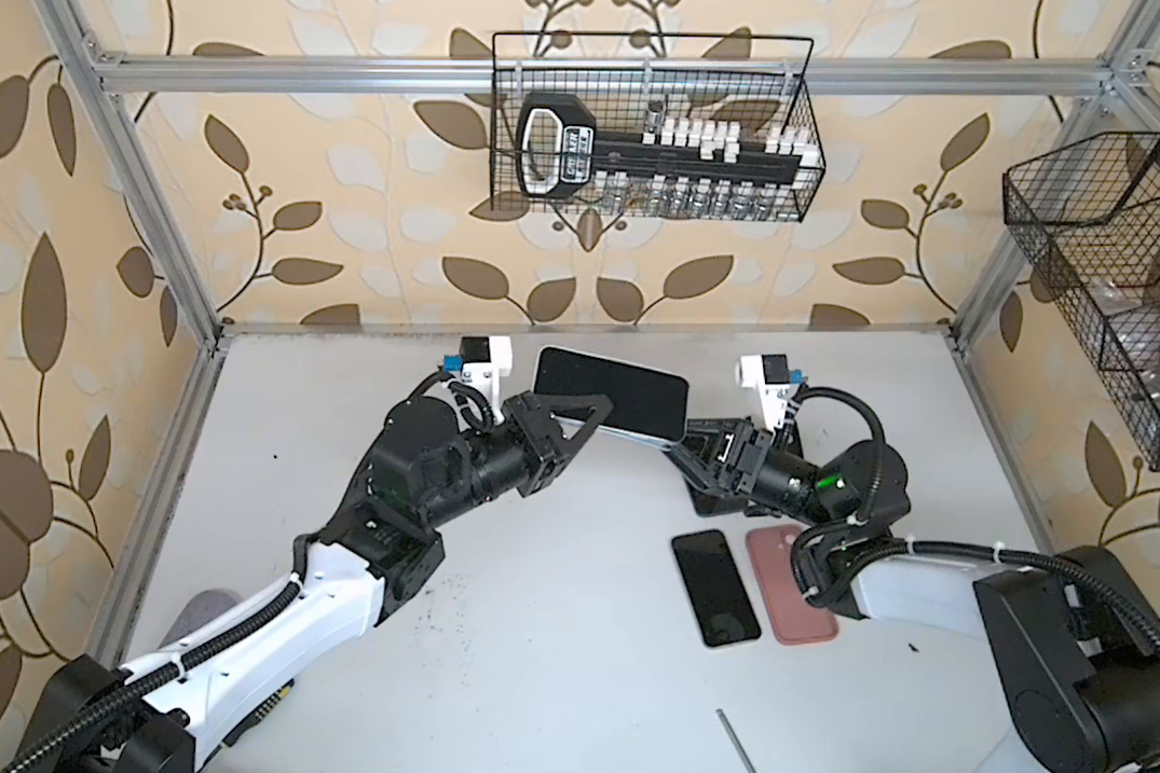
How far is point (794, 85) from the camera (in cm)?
92.0
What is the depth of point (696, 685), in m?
0.895
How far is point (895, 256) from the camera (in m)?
1.154
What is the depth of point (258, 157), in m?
1.046
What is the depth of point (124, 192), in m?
1.046
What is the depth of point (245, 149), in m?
1.031
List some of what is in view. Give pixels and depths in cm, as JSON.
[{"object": "middle phone in pink case", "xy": [722, 610], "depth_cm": 93.3}, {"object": "black socket set holder", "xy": [559, 153], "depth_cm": 85.2}]
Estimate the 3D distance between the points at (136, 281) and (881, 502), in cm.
96.2
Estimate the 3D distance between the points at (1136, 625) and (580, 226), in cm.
80.3
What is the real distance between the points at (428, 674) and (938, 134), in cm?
91.2
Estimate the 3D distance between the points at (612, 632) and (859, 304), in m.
0.665
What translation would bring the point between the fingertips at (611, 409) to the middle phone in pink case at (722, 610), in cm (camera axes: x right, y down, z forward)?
14.9, 23.7, 20.3
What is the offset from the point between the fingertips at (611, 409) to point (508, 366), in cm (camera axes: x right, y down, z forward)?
-9.4, -3.9, -1.1
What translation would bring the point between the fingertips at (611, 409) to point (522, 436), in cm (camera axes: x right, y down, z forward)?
-8.0, 2.3, -6.7
